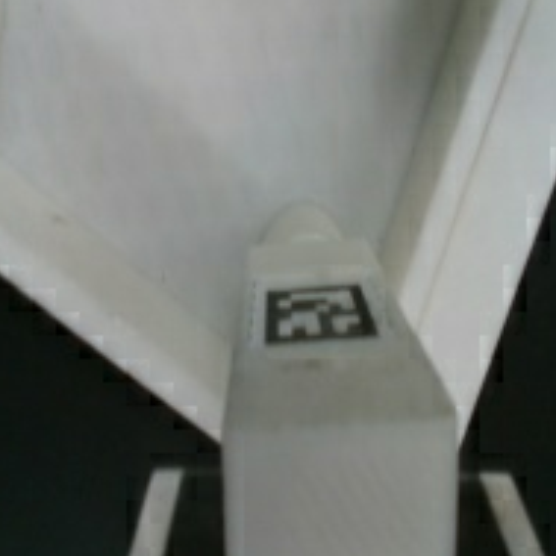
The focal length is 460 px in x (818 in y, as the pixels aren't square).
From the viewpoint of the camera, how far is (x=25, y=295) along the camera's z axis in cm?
15.2

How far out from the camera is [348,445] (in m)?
0.061

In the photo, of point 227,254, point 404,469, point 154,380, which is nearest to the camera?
point 404,469

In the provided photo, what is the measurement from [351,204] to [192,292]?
0.054 meters

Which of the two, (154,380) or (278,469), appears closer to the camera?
(278,469)

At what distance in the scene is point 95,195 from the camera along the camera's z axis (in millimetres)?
146

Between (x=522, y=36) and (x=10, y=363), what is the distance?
0.530ft

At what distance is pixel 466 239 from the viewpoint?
123 millimetres

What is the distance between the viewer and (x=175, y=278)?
150 mm

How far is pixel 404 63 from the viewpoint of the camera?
0.464 feet

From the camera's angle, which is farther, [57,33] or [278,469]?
[57,33]

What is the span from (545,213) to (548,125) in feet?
0.124

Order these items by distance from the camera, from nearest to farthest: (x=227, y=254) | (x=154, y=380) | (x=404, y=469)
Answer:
(x=404, y=469), (x=154, y=380), (x=227, y=254)

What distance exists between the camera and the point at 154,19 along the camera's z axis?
0.138 meters

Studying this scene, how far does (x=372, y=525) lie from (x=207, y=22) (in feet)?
0.342

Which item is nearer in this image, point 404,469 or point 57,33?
point 404,469

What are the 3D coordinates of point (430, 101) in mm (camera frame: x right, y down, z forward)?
(48, -31, 142)

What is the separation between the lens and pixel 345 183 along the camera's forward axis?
0.147 meters

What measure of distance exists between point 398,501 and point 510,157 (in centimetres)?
8.1

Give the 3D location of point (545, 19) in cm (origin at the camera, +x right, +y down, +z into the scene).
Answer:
(6.8, -3.7, 11.5)

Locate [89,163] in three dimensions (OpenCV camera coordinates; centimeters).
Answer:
(-5.7, -2.0, 14.4)

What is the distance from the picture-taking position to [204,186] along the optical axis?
0.480ft

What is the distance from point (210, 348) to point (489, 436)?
9.9 cm
